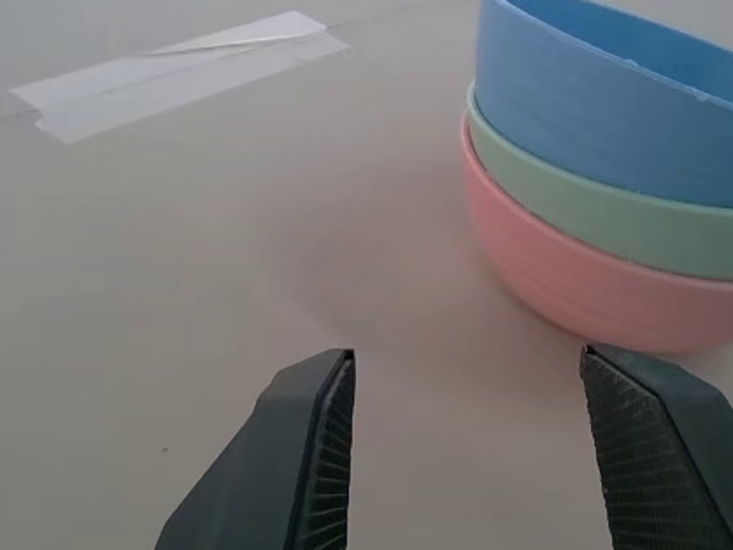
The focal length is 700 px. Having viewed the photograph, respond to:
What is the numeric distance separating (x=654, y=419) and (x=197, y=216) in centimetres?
22.6

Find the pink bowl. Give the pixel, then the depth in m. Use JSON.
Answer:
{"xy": [642, 284], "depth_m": 0.191}

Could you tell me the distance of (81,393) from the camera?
204 mm

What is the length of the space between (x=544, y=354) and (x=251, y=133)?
0.17 m

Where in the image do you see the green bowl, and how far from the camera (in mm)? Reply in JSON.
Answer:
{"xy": [635, 211], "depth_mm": 181}

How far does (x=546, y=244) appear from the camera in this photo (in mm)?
203

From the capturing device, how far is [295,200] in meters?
0.29

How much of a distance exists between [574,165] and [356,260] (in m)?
0.10

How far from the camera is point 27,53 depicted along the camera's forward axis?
0.37 m

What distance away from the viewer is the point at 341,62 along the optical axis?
0.39m

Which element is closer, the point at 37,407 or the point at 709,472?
the point at 709,472

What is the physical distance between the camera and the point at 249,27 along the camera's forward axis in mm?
417

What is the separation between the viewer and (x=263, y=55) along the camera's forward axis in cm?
39.0

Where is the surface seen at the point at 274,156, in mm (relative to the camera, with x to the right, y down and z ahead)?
(-40, -52, 311)

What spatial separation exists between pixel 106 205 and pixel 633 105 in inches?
7.78

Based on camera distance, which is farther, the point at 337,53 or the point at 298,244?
the point at 337,53

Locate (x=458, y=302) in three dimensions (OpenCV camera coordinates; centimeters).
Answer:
(3.3, 1.0, 24.5)

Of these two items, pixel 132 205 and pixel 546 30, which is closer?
pixel 546 30

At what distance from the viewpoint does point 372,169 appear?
0.31 meters
